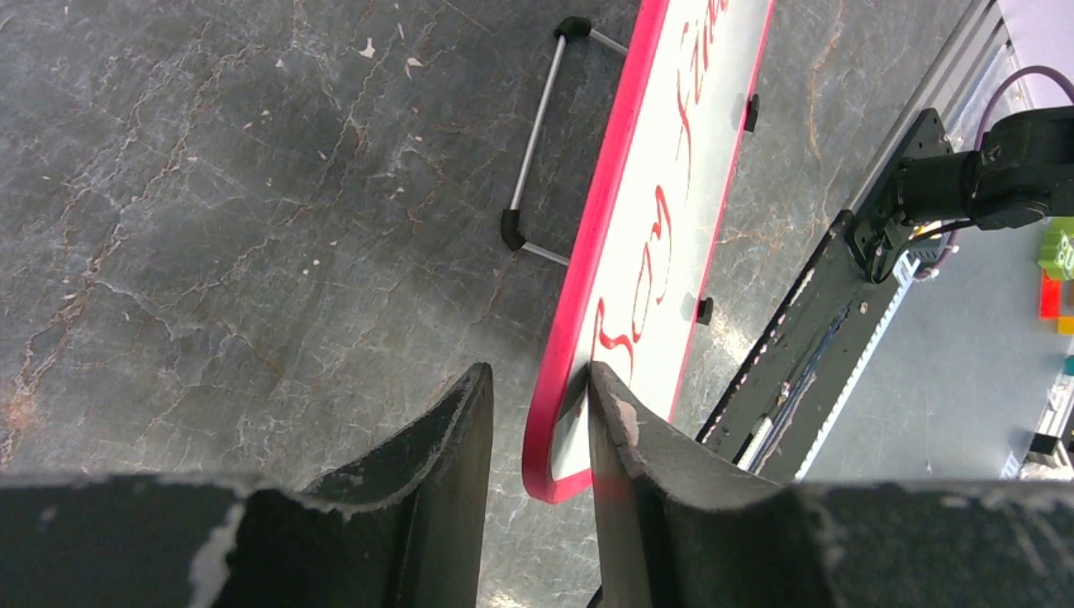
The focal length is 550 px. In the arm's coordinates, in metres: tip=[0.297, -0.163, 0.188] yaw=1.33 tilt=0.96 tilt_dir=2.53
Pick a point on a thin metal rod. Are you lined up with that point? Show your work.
Thin metal rod: at (561, 43)
Spot straight below the gripper: (538, 374)
Error right in the picture ≈ 0.106 m
Error up in the picture ≈ 0.185 m
Picture right, in the arm's axes = (cos(yaw), sin(yaw)) = (cos(1.33), sin(1.33)) = (0.238, 0.971)
Picture up, in the arm's axes = (-sin(yaw), cos(yaw)) = (-0.971, 0.238)
Move = error right × picture right + error up × picture up = 0.106 × (0.238, 0.971) + 0.185 × (-0.971, 0.238) = (-0.154, 0.147) m
Goal = tip + move = (0.297, -0.163) + (-0.154, 0.147) = (0.143, -0.016) m
Length of the move = √((-0.154)² + 0.147²) = 0.213 m
Lined up (within 0.02 m)? 0.213 ≥ 0.02, so no
